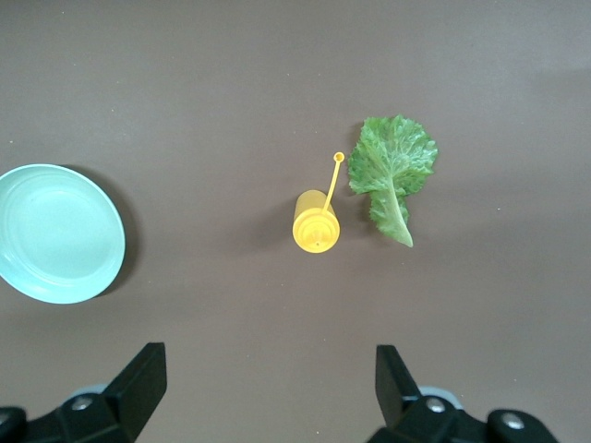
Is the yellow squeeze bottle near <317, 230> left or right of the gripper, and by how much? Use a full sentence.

The horizontal offset in the image from the tool tip to the yellow squeeze bottle near <317, 230> is 3.2 cm to the right.

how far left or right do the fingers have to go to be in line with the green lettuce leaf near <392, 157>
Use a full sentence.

The left/right gap between the gripper fingers and the green lettuce leaf near <392, 157> measures 13.8 cm to the right.

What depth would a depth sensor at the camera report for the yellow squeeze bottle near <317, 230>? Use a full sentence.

The distance from the camera to the yellow squeeze bottle near <317, 230> is 35.0 cm.

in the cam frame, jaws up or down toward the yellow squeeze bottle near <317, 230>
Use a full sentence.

Going by the hand-eye camera, the hand must shift toward the yellow squeeze bottle near <317, 230> up.

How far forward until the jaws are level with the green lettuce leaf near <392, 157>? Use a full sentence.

Depth-wise, along the approach, the green lettuce leaf near <392, 157> lies in front of the fingers by 31.5 cm.

